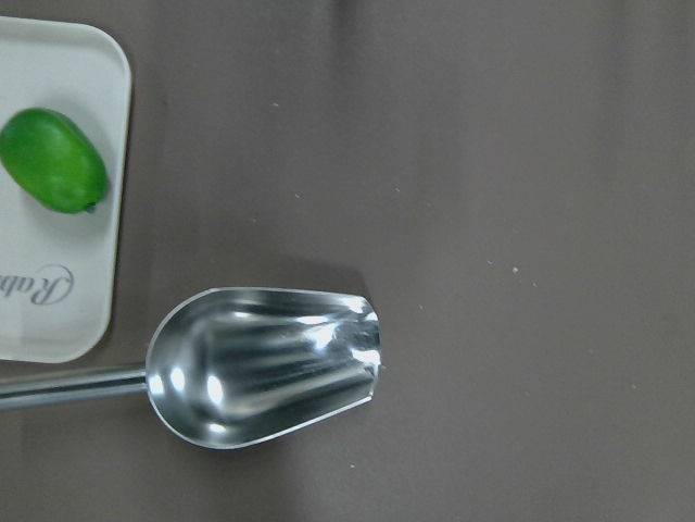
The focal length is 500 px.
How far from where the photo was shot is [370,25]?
347 mm

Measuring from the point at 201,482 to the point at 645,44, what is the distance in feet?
1.435

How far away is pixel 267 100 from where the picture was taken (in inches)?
13.52

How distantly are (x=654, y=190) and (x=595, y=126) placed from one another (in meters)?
0.062

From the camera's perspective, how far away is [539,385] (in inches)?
13.94

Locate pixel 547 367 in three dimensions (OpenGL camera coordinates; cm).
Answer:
(14.0, -7.6, -35.4)

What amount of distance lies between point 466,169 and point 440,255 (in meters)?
0.063

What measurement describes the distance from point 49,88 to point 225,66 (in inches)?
4.63

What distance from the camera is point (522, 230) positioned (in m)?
0.353

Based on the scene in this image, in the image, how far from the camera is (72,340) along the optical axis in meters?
0.335

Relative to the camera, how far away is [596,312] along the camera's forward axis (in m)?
0.356

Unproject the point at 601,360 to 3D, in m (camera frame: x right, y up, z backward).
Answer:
(0.179, -0.072, -0.356)

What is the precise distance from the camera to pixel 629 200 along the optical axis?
1.170ft

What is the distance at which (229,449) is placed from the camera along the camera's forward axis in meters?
0.344

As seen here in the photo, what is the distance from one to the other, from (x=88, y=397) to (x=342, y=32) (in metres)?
0.284

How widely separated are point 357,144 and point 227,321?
14.8cm

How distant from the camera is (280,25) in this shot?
34.4cm

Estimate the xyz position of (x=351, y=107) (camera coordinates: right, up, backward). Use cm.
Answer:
(0.2, 10.5, -34.6)
